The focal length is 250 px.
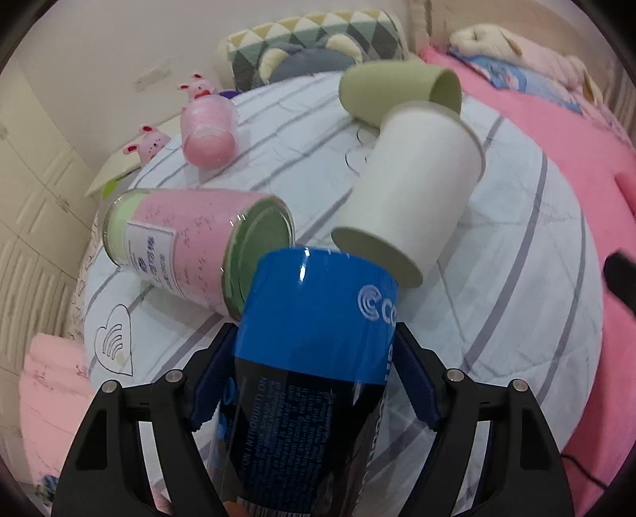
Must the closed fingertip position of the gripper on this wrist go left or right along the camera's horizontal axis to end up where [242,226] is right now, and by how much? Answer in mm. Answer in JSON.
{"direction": "left", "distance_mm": 28}

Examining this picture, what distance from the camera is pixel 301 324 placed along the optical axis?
0.073m

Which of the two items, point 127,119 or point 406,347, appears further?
point 127,119

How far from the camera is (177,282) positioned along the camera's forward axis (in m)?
0.103

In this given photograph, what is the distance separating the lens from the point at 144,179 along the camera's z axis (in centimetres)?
25.6

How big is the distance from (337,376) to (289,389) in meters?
0.015

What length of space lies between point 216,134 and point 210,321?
16.6cm

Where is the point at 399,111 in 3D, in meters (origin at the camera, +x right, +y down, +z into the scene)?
(0.050, -0.087, 0.116)

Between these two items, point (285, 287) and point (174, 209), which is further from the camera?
point (174, 209)

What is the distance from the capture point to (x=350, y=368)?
0.071m

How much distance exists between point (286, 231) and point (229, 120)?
16.4 cm

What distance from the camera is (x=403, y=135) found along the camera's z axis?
10.7cm

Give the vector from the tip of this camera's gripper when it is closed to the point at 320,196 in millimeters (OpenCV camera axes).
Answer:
(6, -82, 44)

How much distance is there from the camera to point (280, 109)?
0.856ft

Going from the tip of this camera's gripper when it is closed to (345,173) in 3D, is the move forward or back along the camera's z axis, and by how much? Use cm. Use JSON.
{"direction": "forward", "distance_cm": 5.1}

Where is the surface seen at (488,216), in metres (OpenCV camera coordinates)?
(0.122, -0.032, 0.137)

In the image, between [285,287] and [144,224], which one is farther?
[144,224]

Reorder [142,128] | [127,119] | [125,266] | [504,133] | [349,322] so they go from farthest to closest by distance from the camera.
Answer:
[127,119], [142,128], [504,133], [125,266], [349,322]

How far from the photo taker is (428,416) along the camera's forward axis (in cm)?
6.1

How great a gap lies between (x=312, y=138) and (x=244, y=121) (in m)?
0.115

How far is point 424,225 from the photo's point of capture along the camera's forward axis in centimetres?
9.5

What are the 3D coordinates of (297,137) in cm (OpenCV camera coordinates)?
(-1.5, -12.2, 21.9)

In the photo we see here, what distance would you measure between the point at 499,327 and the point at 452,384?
0.070 meters

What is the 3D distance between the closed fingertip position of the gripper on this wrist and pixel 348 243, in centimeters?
5.0

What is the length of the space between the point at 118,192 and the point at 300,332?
1165 millimetres

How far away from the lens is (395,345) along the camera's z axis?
3.72 inches

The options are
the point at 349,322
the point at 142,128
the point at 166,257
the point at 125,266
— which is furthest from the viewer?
the point at 142,128
